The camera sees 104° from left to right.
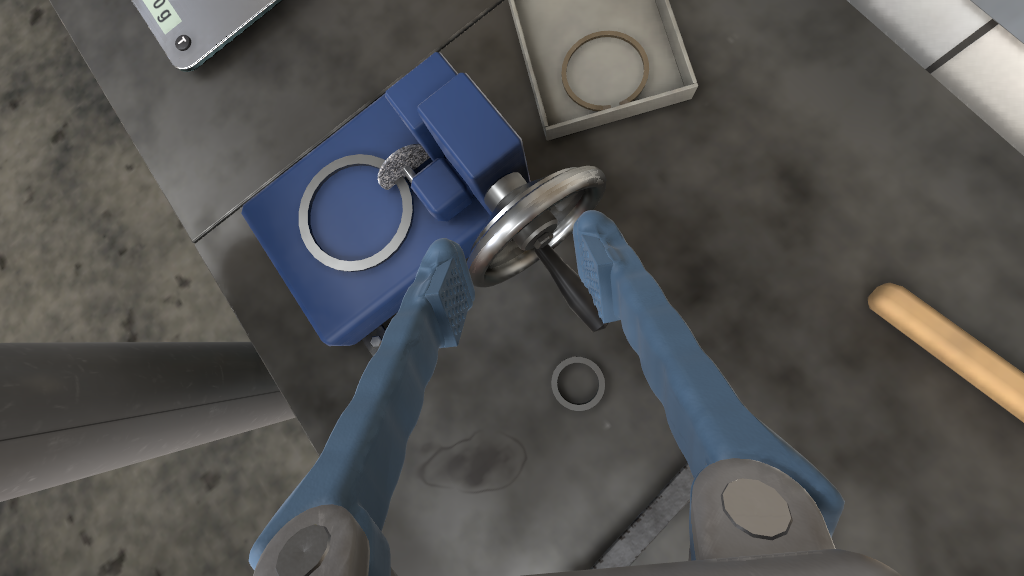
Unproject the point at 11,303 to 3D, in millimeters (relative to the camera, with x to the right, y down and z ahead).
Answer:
(-1845, 57, 1479)

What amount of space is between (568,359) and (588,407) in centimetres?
4.4

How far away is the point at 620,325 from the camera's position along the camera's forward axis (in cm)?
35.7

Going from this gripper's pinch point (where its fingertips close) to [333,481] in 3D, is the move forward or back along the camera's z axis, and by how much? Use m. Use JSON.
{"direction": "back", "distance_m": 0.091}

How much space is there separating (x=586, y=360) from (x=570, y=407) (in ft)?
0.140

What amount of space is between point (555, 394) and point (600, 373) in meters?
0.043

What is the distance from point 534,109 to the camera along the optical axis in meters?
0.394

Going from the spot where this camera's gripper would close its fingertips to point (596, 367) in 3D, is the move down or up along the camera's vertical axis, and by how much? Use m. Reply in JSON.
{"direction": "down", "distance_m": 0.081}

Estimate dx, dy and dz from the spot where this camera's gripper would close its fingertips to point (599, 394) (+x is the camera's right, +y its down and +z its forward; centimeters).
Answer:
(7.1, 10.3, 16.8)

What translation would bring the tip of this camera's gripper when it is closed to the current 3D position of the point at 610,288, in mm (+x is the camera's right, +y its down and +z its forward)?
(30, 12, -36)

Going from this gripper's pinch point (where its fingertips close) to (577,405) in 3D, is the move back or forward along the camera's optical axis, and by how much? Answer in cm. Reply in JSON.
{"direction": "forward", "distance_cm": 16.9}

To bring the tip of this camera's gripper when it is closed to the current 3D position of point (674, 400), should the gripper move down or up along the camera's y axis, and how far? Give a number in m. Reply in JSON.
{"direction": "down", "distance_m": 0.038}

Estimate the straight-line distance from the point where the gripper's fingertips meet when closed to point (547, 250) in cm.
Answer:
12.8

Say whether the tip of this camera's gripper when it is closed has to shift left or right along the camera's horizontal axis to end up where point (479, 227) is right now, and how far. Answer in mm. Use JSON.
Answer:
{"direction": "left", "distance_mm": 31}

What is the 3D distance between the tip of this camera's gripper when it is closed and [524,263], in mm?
128

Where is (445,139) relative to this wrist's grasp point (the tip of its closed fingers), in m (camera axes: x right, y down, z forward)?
(-0.046, -0.080, 0.073)

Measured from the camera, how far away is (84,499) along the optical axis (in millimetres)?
1340

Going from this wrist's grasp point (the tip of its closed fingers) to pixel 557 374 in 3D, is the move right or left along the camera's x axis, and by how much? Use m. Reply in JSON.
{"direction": "right", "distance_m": 0.035}

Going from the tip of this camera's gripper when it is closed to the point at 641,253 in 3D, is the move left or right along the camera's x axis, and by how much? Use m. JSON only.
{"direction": "right", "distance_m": 0.113}

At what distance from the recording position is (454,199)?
1.021 feet
